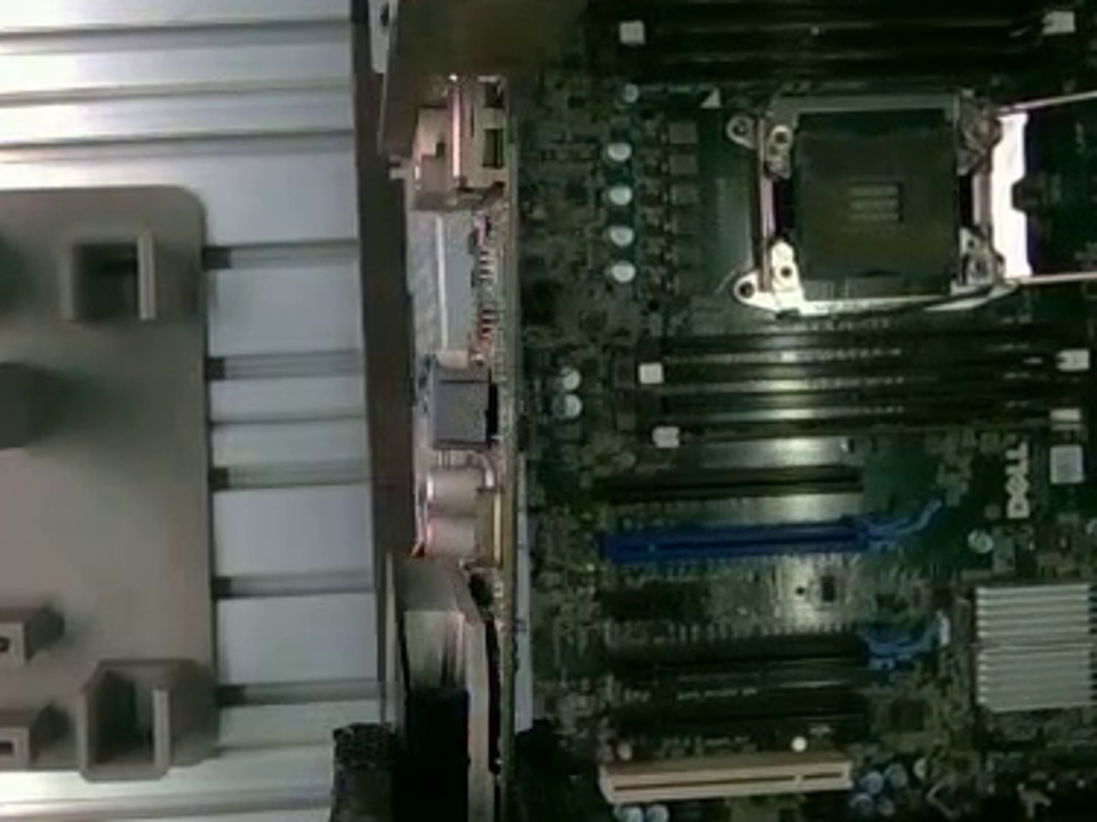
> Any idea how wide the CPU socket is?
8.1 cm
